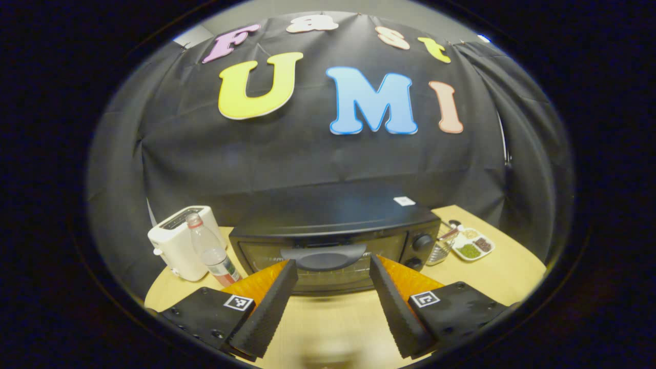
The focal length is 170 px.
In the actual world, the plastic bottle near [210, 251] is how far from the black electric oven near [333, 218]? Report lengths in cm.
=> 24.6
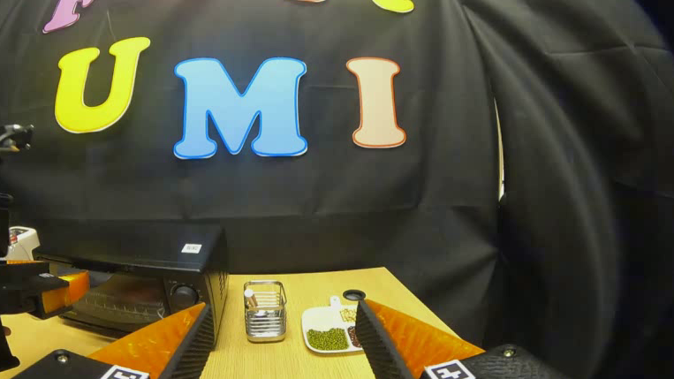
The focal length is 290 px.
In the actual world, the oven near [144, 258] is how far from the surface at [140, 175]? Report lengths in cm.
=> 38.8
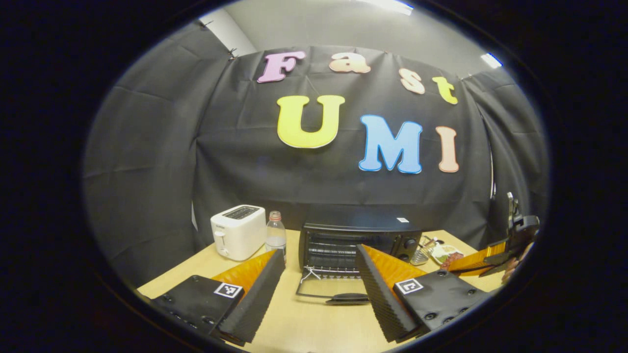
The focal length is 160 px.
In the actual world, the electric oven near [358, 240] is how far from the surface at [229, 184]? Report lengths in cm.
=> 73.8
